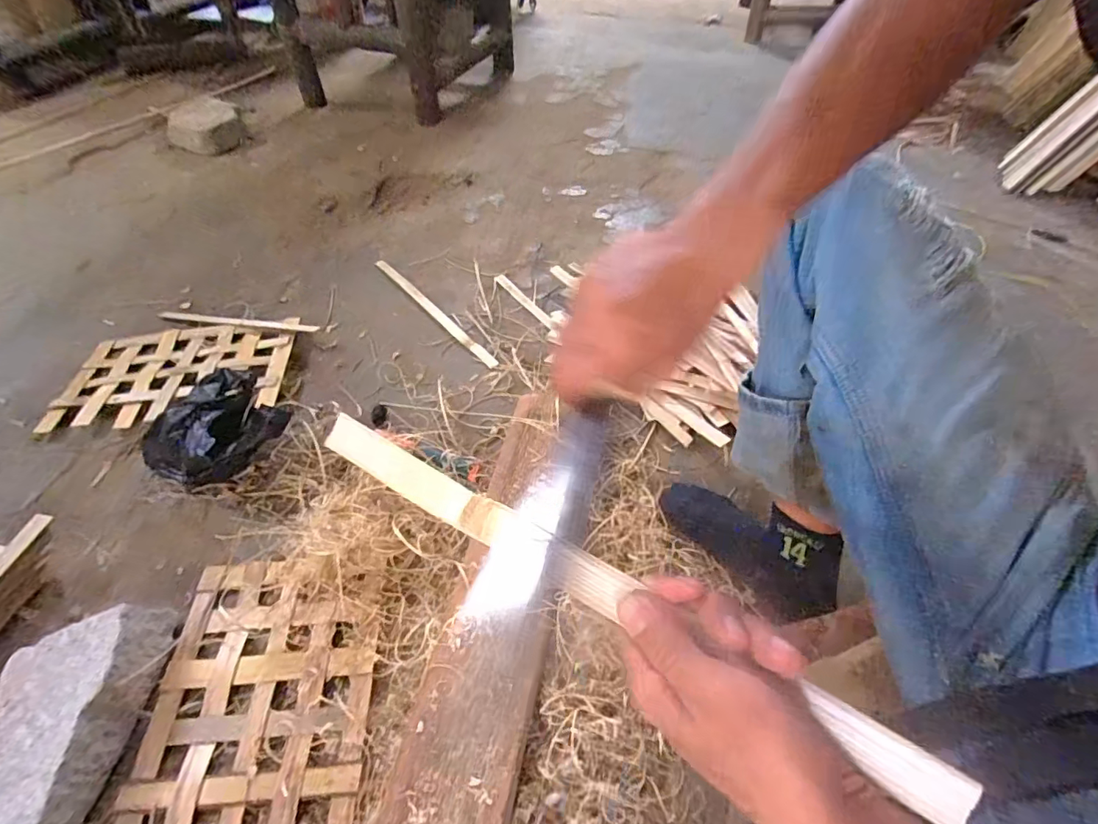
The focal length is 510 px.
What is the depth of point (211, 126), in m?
1.46
